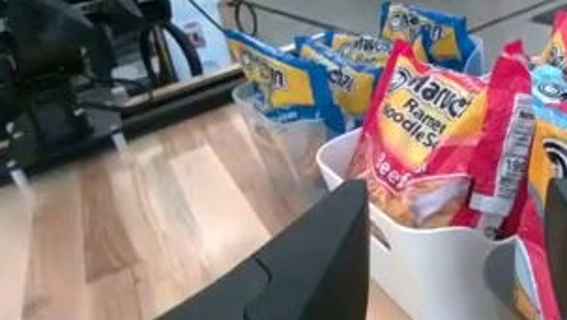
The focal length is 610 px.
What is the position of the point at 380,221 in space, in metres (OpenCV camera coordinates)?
(0.052, 0.032, 0.318)

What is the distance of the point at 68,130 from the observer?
69.8 cm

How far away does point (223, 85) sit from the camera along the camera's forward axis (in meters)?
0.741

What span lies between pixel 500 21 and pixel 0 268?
112.43 inches

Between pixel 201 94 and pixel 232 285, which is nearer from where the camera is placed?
pixel 232 285

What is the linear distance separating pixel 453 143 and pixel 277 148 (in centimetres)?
28.7

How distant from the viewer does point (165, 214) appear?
1.705 ft

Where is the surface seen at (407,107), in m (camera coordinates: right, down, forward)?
(0.070, -0.029, 0.333)

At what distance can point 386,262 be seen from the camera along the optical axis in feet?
1.114

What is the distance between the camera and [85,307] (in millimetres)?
434

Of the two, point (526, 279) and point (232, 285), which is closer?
point (232, 285)

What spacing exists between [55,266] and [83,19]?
0.681 feet

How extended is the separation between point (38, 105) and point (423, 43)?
41.6cm

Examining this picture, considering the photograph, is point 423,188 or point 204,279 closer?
point 423,188

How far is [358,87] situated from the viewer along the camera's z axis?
1.520ft

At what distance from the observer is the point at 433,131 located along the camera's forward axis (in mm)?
308

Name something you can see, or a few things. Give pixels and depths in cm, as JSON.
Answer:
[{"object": "red packet", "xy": [421, 137], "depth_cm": 31.3}]

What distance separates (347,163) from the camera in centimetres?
39.9
